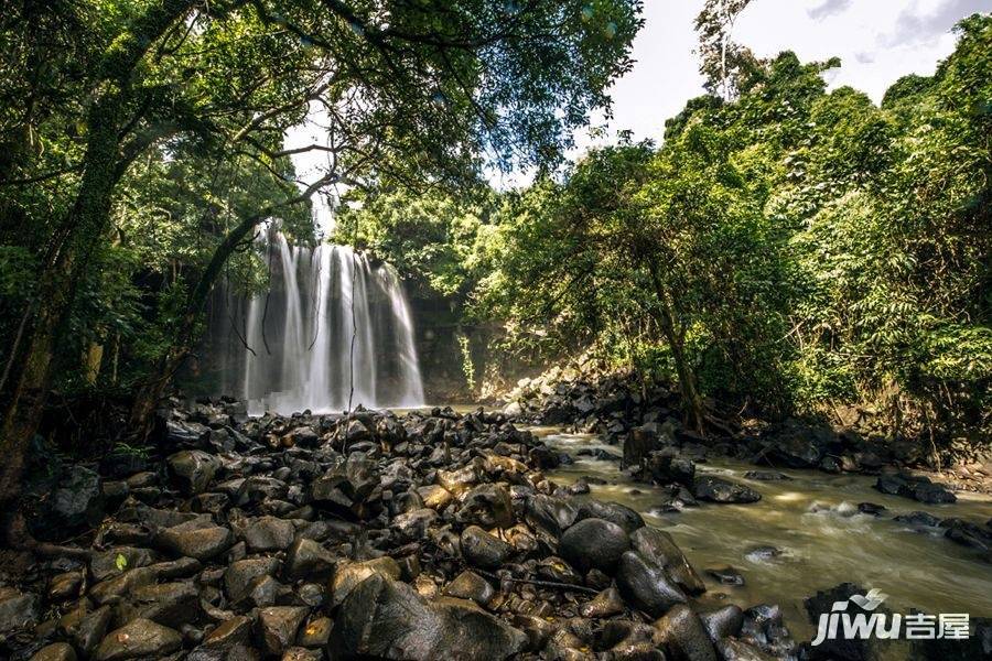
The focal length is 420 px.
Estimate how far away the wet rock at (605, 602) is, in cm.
312.5
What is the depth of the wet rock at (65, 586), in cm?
295.7
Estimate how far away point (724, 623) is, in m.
2.879
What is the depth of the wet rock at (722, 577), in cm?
381.6
